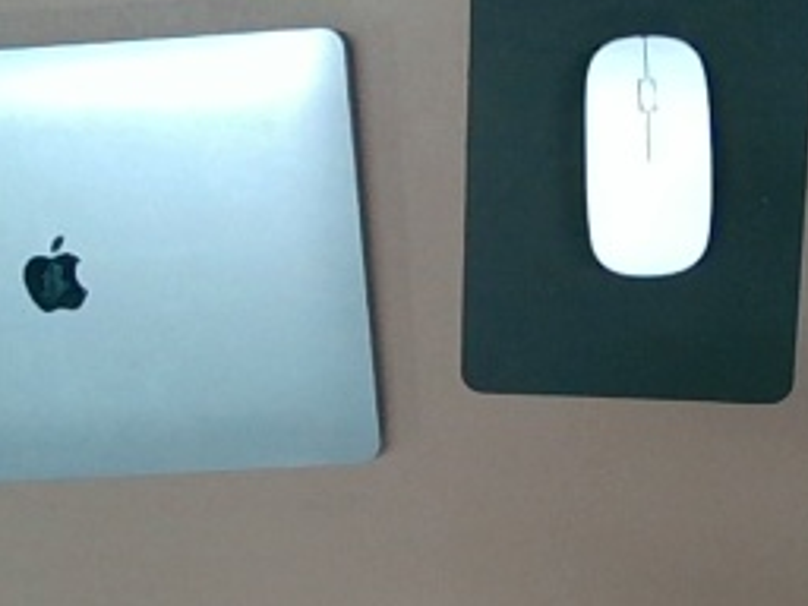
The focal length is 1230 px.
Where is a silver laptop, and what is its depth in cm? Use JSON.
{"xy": [67, 257], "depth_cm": 59.0}
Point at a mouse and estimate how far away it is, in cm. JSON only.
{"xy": [645, 83], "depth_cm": 56.4}
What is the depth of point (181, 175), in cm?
58.4
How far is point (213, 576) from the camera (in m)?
0.625
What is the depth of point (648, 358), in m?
0.606
